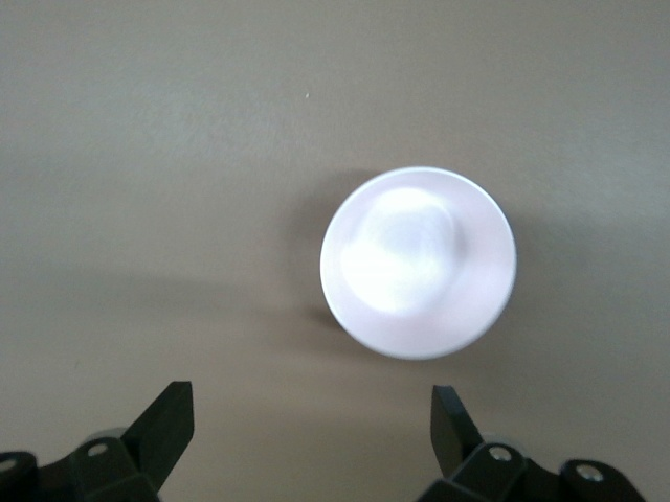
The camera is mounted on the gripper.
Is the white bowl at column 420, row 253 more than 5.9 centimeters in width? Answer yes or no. yes
